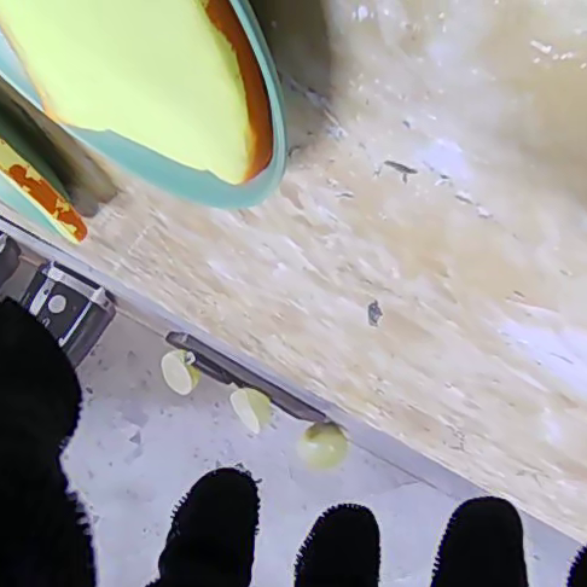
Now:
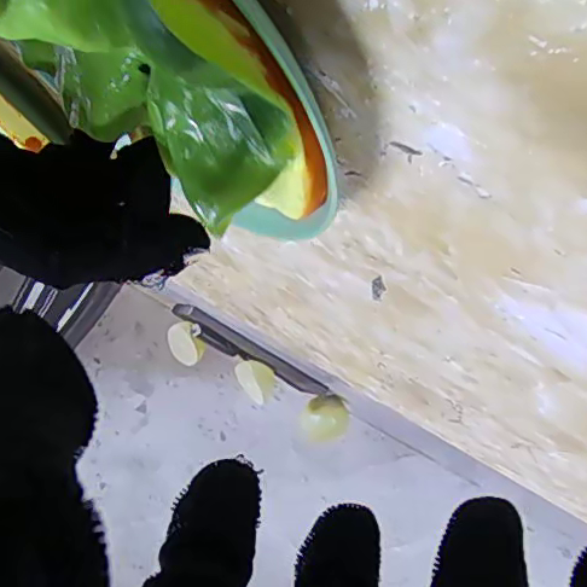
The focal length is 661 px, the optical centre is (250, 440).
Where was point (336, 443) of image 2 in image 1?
[335, 471]
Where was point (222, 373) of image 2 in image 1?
[217, 402]
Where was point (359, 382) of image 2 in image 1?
[357, 409]
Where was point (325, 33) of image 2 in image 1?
[312, 45]
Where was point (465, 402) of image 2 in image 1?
[467, 429]
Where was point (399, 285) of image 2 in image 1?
[396, 310]
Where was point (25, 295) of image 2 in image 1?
hidden
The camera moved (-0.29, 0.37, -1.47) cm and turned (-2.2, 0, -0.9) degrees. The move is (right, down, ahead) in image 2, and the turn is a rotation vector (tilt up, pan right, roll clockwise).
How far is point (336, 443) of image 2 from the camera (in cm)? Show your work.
Match in image 1: (335, 471)
Lens distortion: small
Corrected for the turn = (335, 471) rotated by (2.2, 0, 0.9) degrees = (335, 447)
Disparity in y = 447 − 443 = 4 px, too small to triangulate
Depth by eye ≈ 61.2 cm
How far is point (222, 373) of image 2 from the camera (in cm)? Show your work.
Match in image 1: (217, 402)
Lens distortion: small
Corrected for the turn = (217, 402) rotated by (2.2, 0, 0.9) degrees = (218, 376)
Disparity in x = 218 − 222 = -4 px, too small to triangulate
Depth by eye ≈ 65.2 cm
